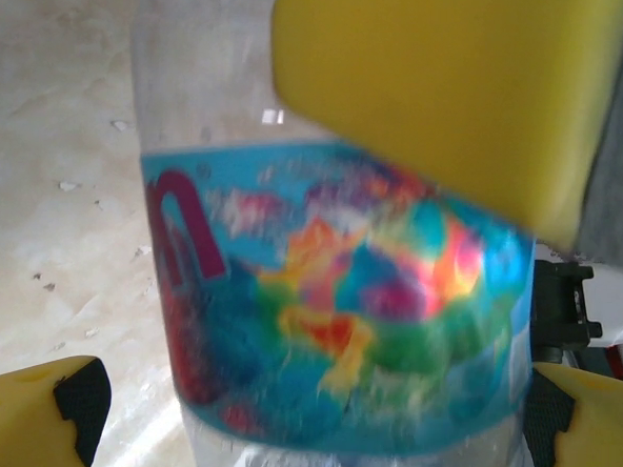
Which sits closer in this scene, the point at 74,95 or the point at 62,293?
the point at 62,293

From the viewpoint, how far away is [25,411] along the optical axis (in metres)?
0.069

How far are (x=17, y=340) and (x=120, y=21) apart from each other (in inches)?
7.92

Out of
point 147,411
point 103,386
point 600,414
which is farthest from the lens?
point 147,411

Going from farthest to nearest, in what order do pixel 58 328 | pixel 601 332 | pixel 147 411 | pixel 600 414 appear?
1. pixel 601 332
2. pixel 147 411
3. pixel 58 328
4. pixel 600 414

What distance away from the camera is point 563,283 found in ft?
1.115

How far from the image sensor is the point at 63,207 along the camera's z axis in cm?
22.2

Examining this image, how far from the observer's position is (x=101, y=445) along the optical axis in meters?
0.213

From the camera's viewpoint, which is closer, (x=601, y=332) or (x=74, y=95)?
(x=74, y=95)

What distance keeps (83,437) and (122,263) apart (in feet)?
0.544

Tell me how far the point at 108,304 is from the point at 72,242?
0.039 meters

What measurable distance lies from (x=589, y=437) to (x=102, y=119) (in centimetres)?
26.6

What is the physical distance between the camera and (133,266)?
9.53 inches

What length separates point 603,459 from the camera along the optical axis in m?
0.069

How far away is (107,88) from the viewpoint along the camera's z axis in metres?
0.251

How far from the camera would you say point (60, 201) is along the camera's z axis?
22.1 cm

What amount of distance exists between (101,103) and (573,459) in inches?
10.70

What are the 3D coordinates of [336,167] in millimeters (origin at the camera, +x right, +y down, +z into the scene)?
(4, -10, 63)

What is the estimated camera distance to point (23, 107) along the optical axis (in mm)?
217

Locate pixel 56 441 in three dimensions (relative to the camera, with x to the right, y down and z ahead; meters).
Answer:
(-0.048, 0.039, 0.077)

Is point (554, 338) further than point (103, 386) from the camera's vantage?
Yes

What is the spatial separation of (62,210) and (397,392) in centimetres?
21.6

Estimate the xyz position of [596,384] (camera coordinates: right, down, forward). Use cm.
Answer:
(5.5, 2.9, 8.0)
